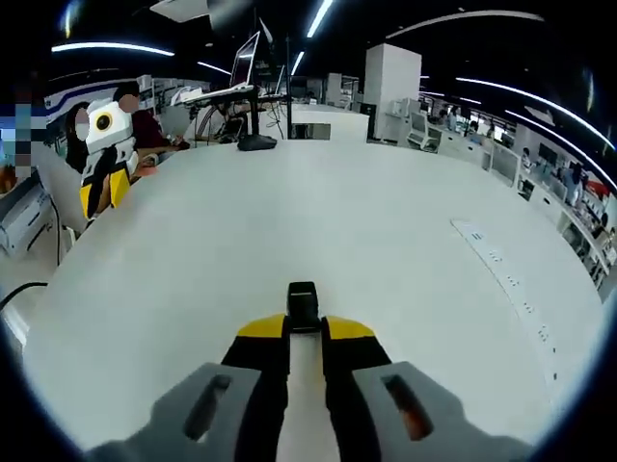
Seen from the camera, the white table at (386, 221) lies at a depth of 9.7 inches.
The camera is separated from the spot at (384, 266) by 7.3 inches.
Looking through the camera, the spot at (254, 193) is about 11.1 inches away.
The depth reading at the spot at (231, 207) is 9.9 inches.
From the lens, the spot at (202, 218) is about 9.0 inches away.
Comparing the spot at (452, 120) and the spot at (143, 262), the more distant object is the spot at (452, 120).
